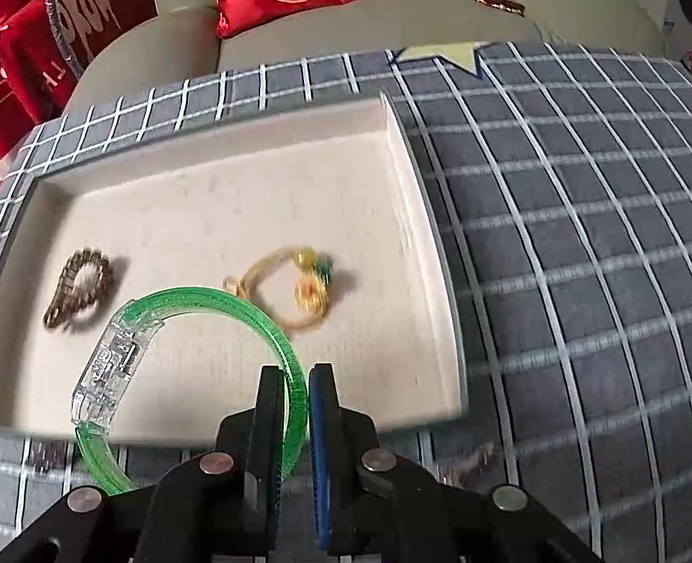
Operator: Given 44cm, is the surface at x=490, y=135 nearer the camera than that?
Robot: Yes
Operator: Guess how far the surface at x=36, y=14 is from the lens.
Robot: Estimated at 57cm.
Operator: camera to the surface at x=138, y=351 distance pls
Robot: About 13cm.
